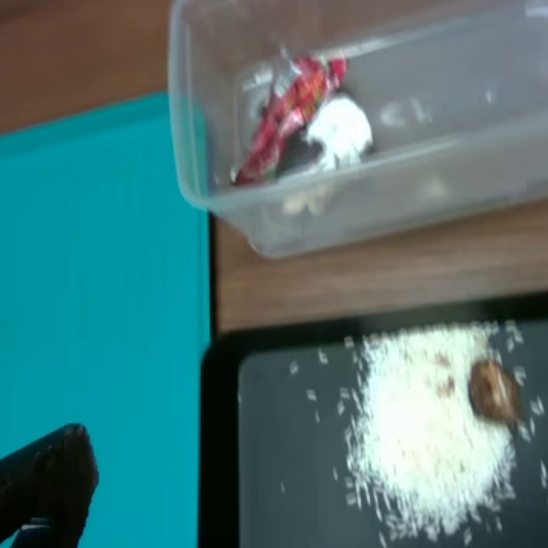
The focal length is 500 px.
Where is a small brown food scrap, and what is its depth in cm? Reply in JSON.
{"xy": [495, 390], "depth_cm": 29.6}
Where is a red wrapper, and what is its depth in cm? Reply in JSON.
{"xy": [296, 101], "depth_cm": 39.1}
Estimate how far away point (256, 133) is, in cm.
38.8
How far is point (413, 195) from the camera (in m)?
0.334
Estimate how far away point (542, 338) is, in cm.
32.3
